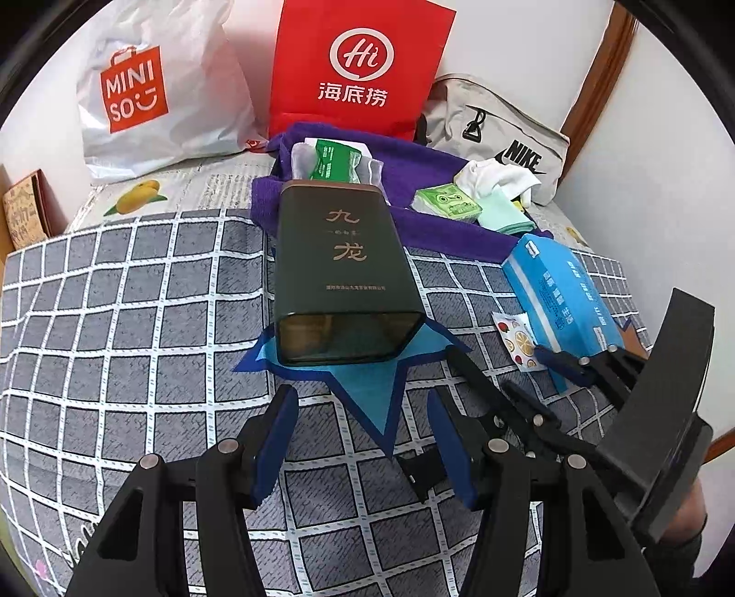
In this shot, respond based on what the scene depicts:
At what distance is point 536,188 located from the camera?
1.420 ft

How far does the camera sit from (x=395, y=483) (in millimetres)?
145

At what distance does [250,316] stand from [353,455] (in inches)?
4.44

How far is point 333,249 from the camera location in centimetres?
15.2

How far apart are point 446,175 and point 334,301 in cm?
35.0

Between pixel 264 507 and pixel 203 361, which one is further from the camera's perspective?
pixel 203 361

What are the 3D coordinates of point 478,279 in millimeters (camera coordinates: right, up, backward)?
(117, 39, -267)

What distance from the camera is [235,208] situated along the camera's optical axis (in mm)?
223

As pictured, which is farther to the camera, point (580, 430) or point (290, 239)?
point (580, 430)

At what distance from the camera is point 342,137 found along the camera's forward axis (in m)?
0.34

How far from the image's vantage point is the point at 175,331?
0.537 feet

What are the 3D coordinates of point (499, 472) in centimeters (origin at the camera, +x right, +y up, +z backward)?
(3.8, -4.3, -6.4)

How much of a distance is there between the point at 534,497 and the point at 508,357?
0.18 m

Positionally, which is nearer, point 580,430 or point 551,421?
point 551,421

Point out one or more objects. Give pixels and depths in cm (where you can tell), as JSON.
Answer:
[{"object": "small green tissue pack", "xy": [448, 205], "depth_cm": 28.1}, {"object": "grey pouch", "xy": [510, 133], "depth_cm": 35.7}, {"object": "mint cloth", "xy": [503, 216], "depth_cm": 29.1}, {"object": "dark green tin", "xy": [342, 271], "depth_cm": 14.5}, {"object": "white cloth", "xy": [499, 177], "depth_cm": 29.3}, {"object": "white shopping bag", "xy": [152, 87]}]

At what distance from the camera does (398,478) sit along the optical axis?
5.78 inches

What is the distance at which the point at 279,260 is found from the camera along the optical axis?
0.479 ft

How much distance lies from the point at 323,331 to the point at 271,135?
35.5cm
